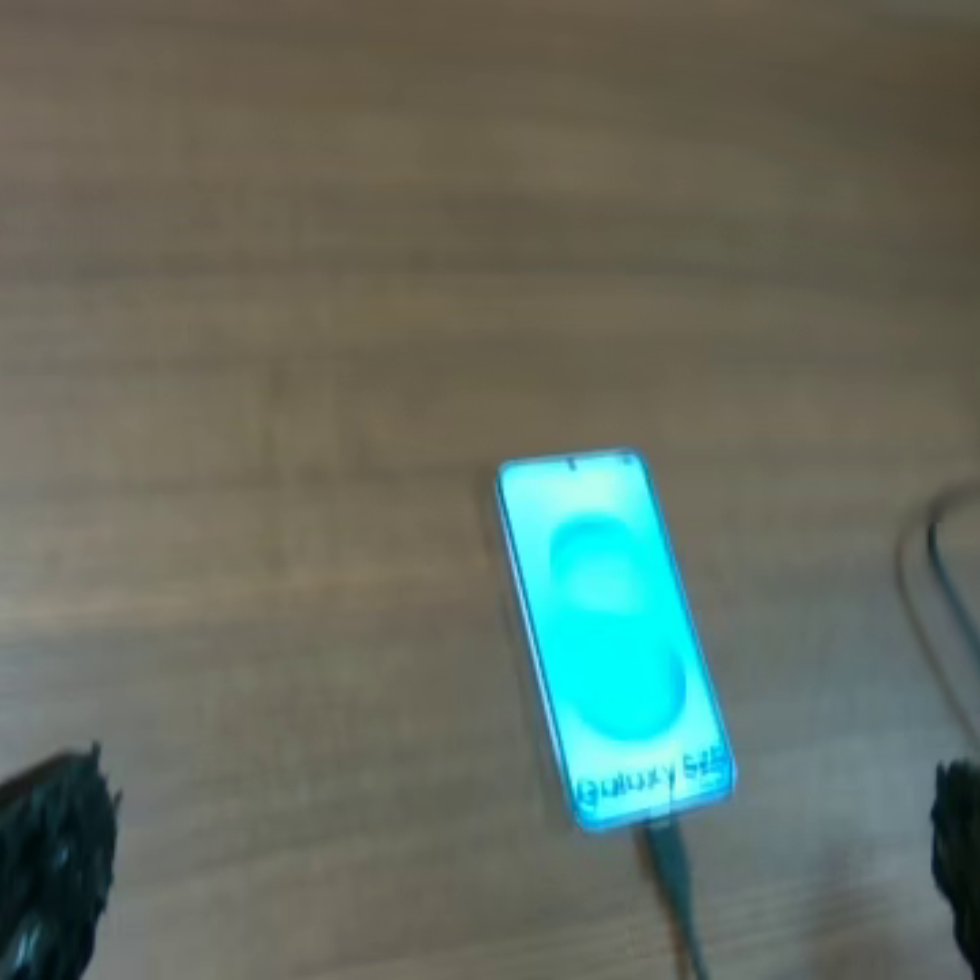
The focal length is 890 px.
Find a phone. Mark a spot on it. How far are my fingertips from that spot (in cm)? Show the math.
Where the fingertips would meet: at (532, 806), depth ~ 9.5 cm
Phone: at (627, 690), depth ~ 34.8 cm
Forward = object depth - fingertip depth = 34.8 - 9.5 = 25.3 cm
Right of the fingertips ~ 3.5 cm
Down from the fingertips ~ 4.4 cm
Total distance = sqrt(forward**2 + right**2 + down**2) = sqrt(25.3**2 + 3.5**2 + 4.4**2) = 25.9 cm
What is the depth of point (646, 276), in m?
0.443
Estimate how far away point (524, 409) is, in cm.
39.1
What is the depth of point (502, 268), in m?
0.418
